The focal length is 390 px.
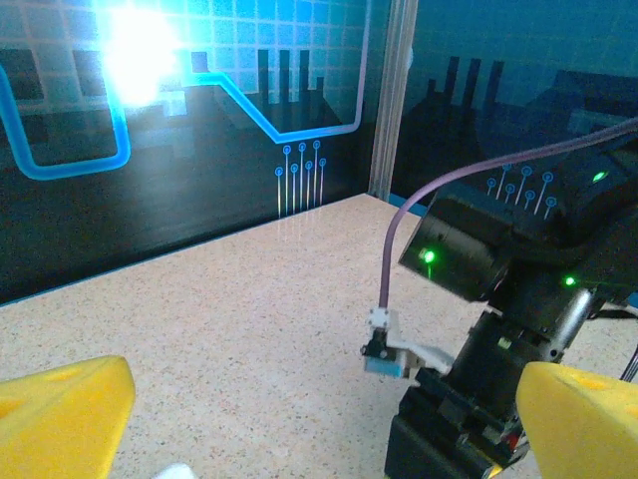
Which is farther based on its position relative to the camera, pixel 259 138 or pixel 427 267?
pixel 259 138

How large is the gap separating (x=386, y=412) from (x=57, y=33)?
1.814 ft

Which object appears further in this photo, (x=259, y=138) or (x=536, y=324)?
(x=259, y=138)

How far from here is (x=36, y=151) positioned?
0.472 meters

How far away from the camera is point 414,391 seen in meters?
0.255

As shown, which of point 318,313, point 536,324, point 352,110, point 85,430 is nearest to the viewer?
point 85,430

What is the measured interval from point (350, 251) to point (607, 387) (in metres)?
0.581

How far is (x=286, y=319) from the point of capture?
0.491 m

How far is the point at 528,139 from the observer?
0.664 metres

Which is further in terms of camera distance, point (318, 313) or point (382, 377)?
point (318, 313)

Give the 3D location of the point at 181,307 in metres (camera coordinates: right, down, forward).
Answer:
(-0.178, 0.089, 0.502)

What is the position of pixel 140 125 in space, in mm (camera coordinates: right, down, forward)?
(-251, -159, 541)

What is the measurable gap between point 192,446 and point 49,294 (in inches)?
12.53

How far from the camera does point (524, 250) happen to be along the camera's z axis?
23.6 cm

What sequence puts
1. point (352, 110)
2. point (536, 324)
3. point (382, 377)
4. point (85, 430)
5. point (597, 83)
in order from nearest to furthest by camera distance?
point (85, 430) < point (536, 324) < point (382, 377) < point (597, 83) < point (352, 110)

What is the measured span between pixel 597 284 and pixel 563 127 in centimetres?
51.7

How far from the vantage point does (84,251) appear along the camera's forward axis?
557 millimetres

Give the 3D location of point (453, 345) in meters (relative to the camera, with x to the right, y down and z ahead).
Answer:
(0.161, 0.128, 0.465)

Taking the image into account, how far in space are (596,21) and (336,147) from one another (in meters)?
0.461

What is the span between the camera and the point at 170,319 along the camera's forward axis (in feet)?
1.574

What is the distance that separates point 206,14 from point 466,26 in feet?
1.477

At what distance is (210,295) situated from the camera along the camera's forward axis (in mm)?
527

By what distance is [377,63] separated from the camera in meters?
0.789
